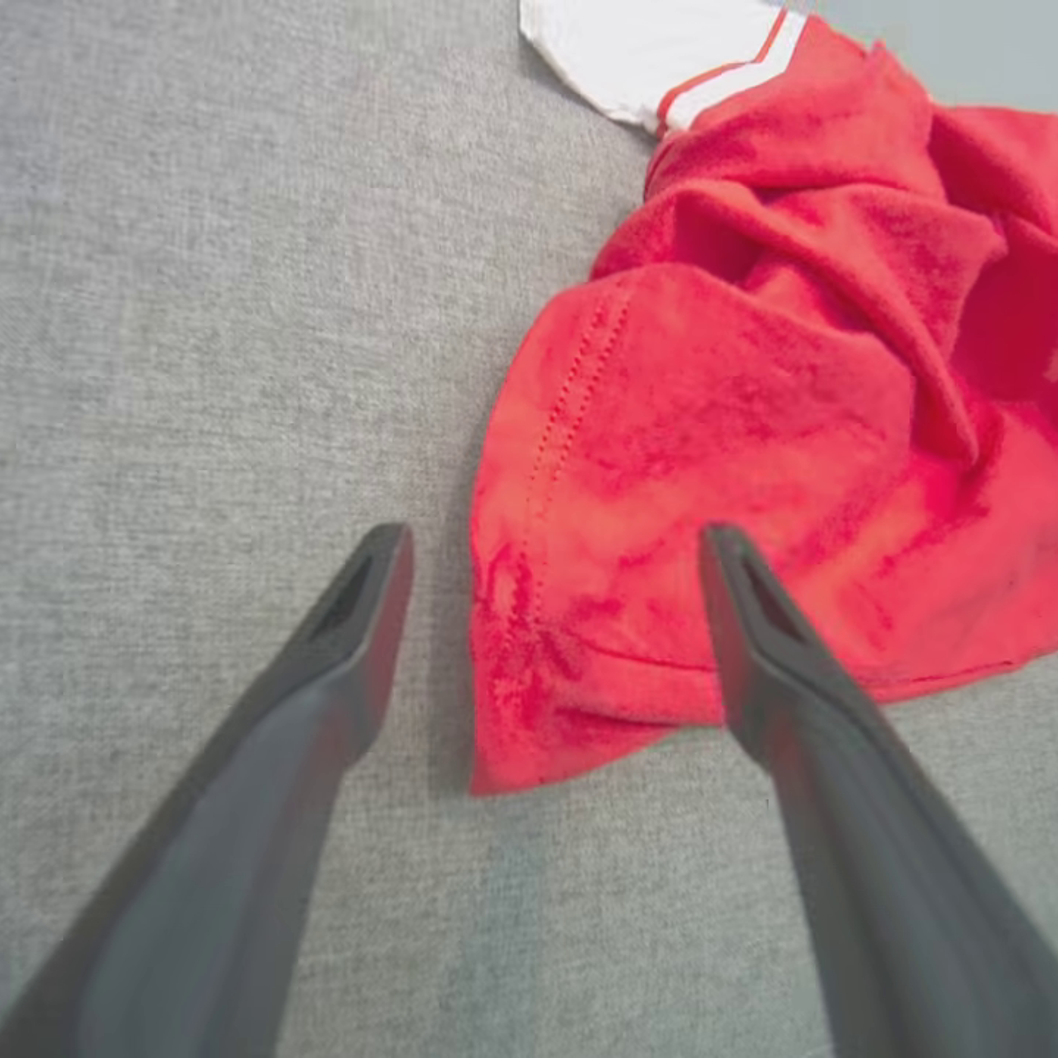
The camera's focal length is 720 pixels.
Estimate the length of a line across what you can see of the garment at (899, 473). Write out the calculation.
Physical span ~ 17.0 cm
Edge pixels: (895, 61), (902, 700)
Span in the image = sqrt((902 - 895)**2 + (700 - 61)**2) = 639 px
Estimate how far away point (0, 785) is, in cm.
10.6
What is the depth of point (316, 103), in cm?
17.5
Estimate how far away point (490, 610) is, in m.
0.125
